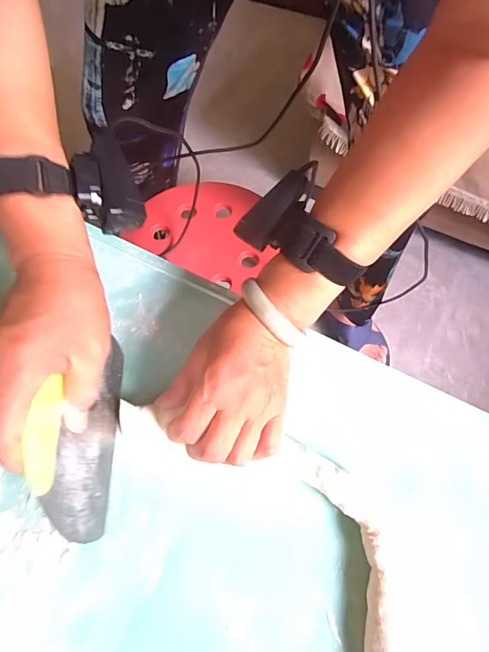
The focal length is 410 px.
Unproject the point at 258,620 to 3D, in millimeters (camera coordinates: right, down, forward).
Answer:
(10, 204, 307)

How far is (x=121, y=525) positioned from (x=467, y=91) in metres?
0.380

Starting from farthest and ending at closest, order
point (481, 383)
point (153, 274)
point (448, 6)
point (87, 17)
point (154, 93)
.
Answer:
point (481, 383), point (154, 93), point (87, 17), point (153, 274), point (448, 6)

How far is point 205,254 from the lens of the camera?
0.730 meters

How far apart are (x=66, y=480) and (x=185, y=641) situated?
139mm

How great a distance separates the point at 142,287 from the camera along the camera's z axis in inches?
16.73

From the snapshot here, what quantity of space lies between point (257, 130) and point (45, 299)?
1437 mm

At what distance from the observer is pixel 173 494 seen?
1.107 ft

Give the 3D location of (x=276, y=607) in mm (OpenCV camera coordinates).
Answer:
(23, 197, 310)

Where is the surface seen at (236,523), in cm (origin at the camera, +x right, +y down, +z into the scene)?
(-0.6, 14.9, 33.0)

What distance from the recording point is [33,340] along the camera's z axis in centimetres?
23.6

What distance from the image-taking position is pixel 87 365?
27.0cm

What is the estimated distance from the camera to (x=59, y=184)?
0.263 m

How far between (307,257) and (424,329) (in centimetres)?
78.1

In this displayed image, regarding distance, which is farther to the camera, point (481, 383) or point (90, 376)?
point (481, 383)

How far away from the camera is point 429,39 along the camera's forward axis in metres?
0.242

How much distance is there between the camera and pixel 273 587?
1.030 feet

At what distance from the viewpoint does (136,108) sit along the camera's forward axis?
564 mm

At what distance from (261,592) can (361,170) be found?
30.6 centimetres

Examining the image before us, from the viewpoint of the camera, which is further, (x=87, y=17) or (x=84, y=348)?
(x=87, y=17)

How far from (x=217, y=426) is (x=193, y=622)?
0.136 m

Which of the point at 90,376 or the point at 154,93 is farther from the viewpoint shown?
the point at 154,93

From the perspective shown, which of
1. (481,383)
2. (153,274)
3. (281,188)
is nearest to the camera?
(281,188)
